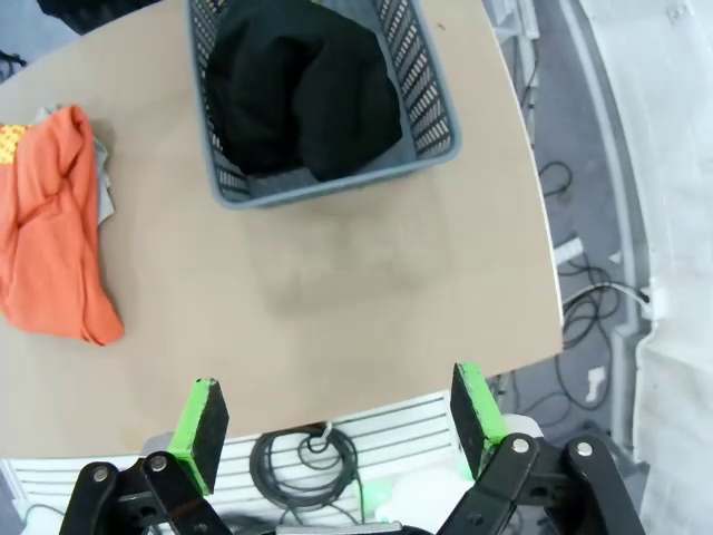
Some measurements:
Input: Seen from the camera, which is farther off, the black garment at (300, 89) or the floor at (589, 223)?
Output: The floor lies farther out.
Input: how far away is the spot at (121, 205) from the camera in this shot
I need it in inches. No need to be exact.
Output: The spot at (121, 205) sits about 17 inches away.
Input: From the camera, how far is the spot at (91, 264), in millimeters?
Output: Roughly 410 millimeters.
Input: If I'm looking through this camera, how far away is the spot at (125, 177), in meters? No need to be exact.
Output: About 0.44 meters from the camera.
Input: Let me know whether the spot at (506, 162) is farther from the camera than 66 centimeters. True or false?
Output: False
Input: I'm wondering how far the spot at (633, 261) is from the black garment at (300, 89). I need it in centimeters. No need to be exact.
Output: approx 161 centimeters
